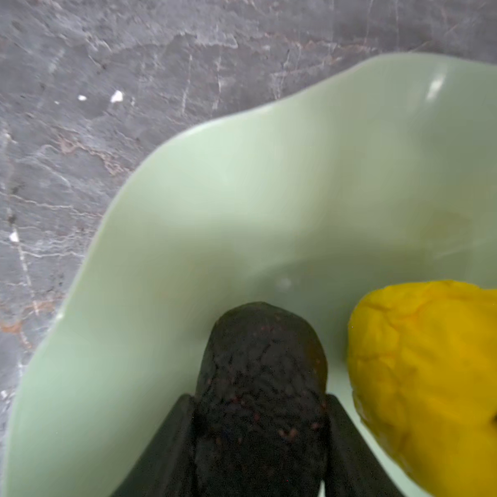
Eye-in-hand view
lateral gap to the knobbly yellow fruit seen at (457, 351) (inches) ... 2.1 to the right
